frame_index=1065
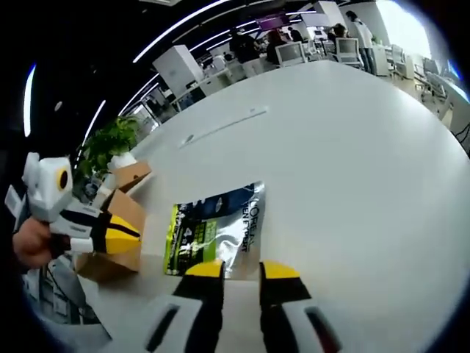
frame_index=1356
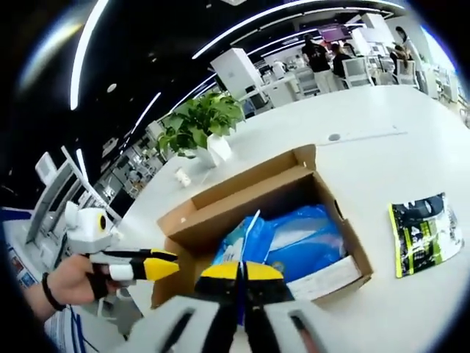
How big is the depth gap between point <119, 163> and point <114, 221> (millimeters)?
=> approximately 3222 mm
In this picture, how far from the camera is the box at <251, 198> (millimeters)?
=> approximately 242 mm
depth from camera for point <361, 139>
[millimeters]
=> approximately 304 mm
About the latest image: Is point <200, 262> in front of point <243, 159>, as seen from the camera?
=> yes
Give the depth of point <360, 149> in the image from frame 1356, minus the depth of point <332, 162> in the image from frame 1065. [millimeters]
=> 114 mm
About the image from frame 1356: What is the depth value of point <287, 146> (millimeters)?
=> approximately 467 mm
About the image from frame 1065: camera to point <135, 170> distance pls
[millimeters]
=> approximately 321 mm
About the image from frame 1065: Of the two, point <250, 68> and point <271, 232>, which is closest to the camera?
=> point <271, 232>
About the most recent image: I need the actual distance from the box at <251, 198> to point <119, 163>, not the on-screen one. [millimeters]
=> approximately 6598 mm
